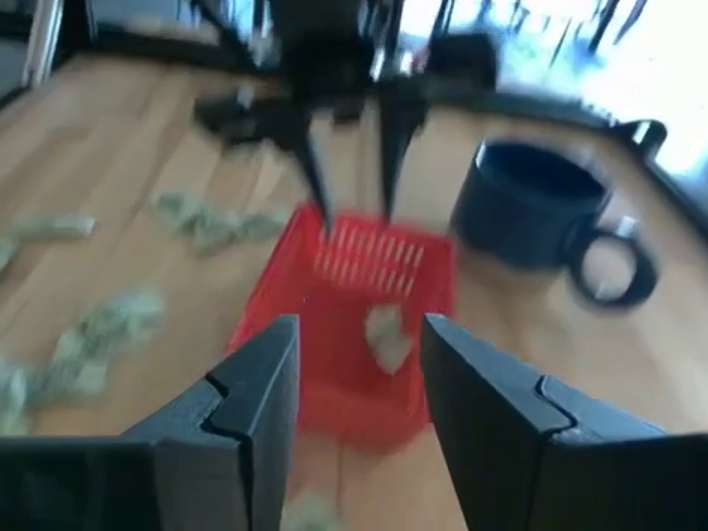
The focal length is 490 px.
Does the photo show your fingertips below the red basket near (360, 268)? Yes.
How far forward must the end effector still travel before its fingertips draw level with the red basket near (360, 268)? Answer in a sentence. Measured along the approach axis, the fingertips are short of the red basket near (360, 268) by 9.4 inches.
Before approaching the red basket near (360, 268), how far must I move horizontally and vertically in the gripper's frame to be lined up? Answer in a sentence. Aligning the claw with the red basket near (360, 268) in gripper coordinates takes 0.6 inches to the right and 3.1 inches down.
